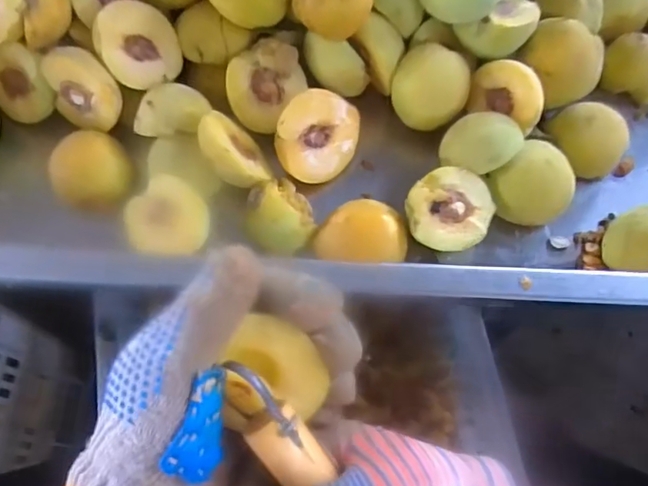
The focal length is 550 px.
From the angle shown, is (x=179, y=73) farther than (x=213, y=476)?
Yes

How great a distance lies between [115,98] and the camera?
1.389ft

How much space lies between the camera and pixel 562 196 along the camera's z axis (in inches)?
15.48

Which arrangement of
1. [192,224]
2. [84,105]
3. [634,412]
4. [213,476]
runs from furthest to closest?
[634,412] → [84,105] → [192,224] → [213,476]

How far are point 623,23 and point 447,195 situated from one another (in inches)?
9.30

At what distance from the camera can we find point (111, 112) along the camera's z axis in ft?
1.39

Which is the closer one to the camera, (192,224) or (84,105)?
(192,224)

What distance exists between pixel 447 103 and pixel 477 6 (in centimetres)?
6.6

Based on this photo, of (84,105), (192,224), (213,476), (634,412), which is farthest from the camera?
(634,412)

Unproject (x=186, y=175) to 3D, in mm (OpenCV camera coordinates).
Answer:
(-103, -48, 425)

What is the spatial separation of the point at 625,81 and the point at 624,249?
0.541 feet

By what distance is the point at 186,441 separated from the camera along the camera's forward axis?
209 mm

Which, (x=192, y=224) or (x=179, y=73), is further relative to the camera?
(x=179, y=73)

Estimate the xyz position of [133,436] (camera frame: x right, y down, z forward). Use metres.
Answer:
(-0.075, 0.077, 0.209)

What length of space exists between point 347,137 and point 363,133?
6.1 cm

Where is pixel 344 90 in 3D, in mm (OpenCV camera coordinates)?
(16, -112, 439)

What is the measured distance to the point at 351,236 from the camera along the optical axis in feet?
1.26

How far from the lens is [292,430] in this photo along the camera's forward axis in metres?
0.22

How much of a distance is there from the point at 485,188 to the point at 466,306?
16.5 centimetres

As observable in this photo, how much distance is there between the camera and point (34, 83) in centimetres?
43.7

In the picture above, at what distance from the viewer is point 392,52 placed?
425 mm

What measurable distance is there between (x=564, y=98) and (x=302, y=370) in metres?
0.32

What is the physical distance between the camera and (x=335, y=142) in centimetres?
42.1
